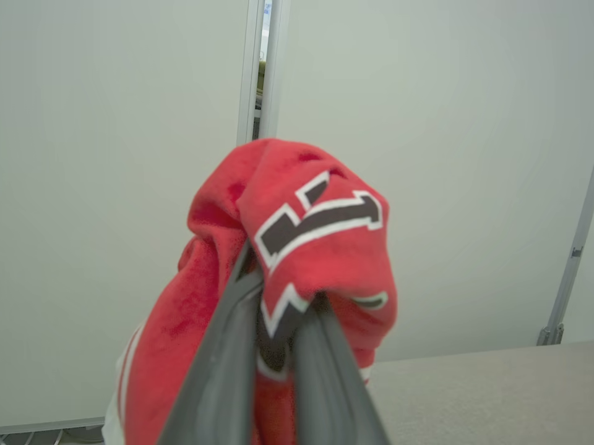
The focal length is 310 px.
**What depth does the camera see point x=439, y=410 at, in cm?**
about 40.8 cm

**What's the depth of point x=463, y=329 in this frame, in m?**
about 0.944 m

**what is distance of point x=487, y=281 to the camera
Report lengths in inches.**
about 36.5 in

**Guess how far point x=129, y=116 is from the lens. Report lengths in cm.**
about 51.9 cm

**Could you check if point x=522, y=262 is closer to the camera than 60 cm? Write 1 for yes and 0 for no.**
0

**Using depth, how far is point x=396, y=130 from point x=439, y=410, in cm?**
about 55.1 cm

